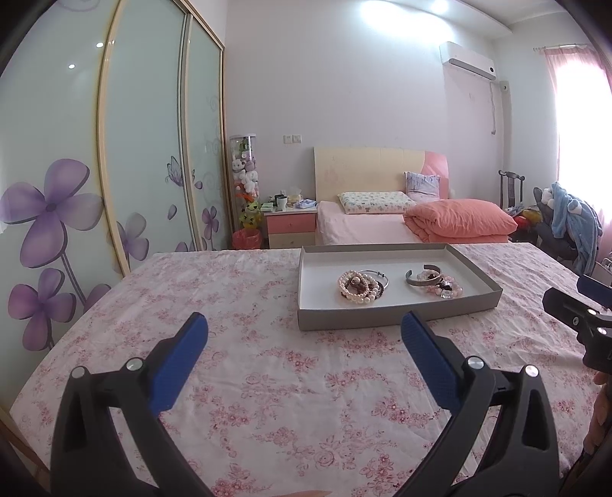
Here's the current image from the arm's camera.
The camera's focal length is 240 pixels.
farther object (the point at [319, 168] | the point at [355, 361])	point at [319, 168]
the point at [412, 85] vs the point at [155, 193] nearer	point at [155, 193]
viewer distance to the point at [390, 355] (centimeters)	24.1
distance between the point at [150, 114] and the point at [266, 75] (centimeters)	144.9
